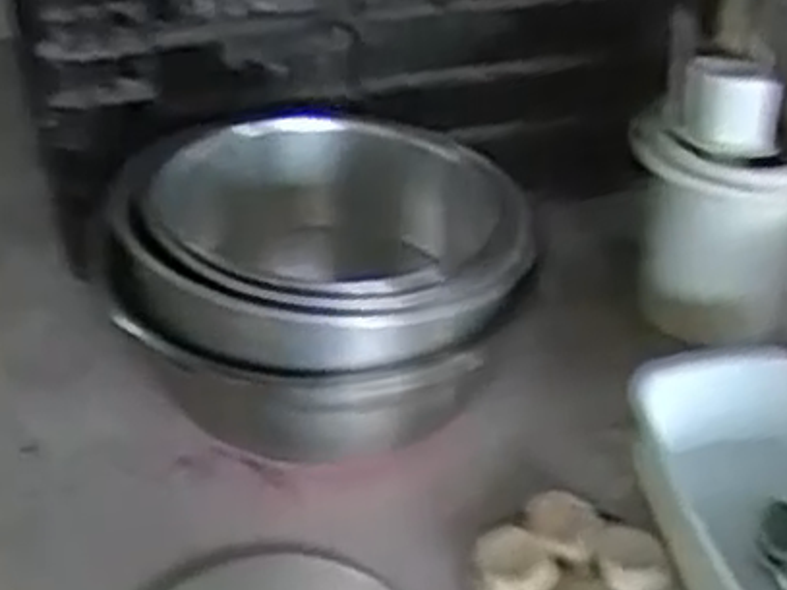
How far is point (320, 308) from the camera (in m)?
0.726
